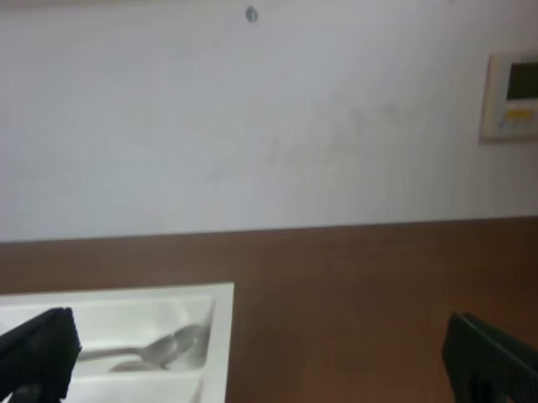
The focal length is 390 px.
* **end effector to the metal spoon at pixel [167, 348] axial (centimeters):** 20.5
* **the metal spoon at pixel [167, 348] offset left or right of the jaws (centimeters):** 9.0 to the left
* **hand-cam up/down offset from the gripper axis to the metal spoon at pixel [167, 348] (centimeters):** 22.9 down
